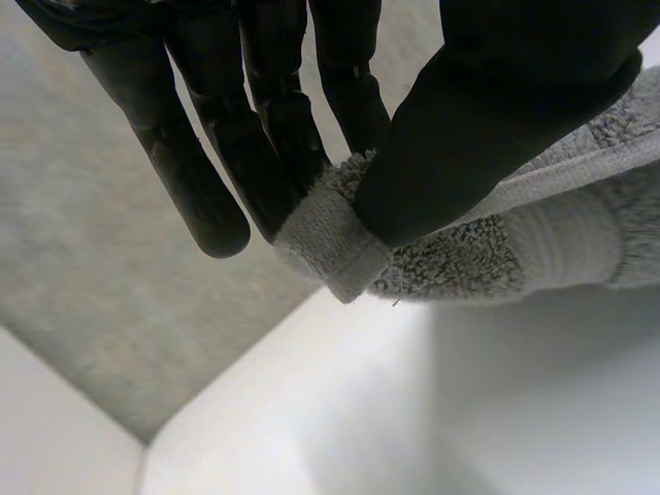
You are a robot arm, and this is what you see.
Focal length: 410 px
Question: the depth at the point at (242,432)? I need it in cm.
Answer: The point at (242,432) lies at roughly 45.4cm from the camera.

Question: What's the distance from my viewpoint to the point at (44,199)? I need it in cm.
Answer: The point at (44,199) lies at roughly 51.5cm from the camera.

Question: Who's farther from the camera here, the point at (396,42) or the point at (250,380)?
Answer: From the camera's viewpoint, the farther of the point at (396,42) and the point at (250,380) is the point at (396,42).

Question: Checking: how far is the point at (250,380) from the point at (44,199)? I need it in cm.
Answer: The 3D distance between the point at (250,380) and the point at (44,199) comes to 35.4cm.

Question: How far does the point at (242,432) sit from the point at (186,372)? I need it in cm.
Answer: A string stretched from the point at (186,372) to the point at (242,432) would measure 18.8cm.

Question: Please tell me the depth of the point at (298,306) as seen from the camera. I need it in cm.
Answer: From where the picture was taken, the point at (298,306) is about 63.9cm away.

Question: i need the depth for the point at (186,372)
I need it in cm.
Answer: Relative to the camera, the point at (186,372) sits at a depth of 60.0cm.

Question: Is the point at (93,421) at less than 26cm from the camera?
Answer: No.

